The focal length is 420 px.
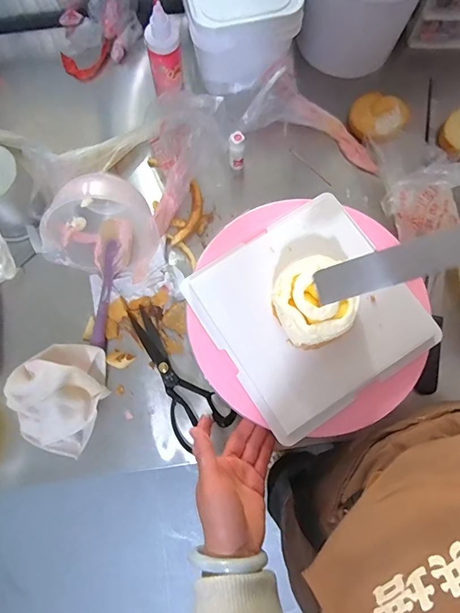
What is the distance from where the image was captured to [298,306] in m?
0.447

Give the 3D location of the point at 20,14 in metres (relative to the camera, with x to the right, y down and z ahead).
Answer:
(-0.384, -0.535, 0.767)

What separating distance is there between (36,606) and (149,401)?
1132 millimetres

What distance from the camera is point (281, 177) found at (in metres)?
0.710

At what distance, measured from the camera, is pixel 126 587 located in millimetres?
1421

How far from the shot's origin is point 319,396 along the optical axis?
47.6cm

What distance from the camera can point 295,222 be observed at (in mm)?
527

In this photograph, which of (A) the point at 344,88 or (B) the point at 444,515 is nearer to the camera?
(B) the point at 444,515

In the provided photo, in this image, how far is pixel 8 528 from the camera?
1.290m

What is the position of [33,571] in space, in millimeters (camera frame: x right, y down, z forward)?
(-612, 823, 1302)

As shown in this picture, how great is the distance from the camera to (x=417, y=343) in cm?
49.0

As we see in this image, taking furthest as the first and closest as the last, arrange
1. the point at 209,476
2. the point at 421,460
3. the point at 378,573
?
the point at 209,476 > the point at 421,460 > the point at 378,573

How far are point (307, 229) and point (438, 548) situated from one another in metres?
0.356

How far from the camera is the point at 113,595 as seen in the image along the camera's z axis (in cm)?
139.8

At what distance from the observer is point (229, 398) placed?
1.594ft

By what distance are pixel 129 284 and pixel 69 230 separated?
0.390 ft

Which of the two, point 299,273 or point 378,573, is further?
point 299,273

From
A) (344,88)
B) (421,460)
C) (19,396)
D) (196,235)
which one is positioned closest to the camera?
(421,460)

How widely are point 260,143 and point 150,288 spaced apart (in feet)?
1.051

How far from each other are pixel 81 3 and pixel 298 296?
0.719m

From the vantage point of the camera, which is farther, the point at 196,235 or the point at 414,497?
the point at 196,235

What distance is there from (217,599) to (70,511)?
4.028 ft

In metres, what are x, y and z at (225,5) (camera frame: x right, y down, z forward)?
(-0.006, -0.437, 0.609)
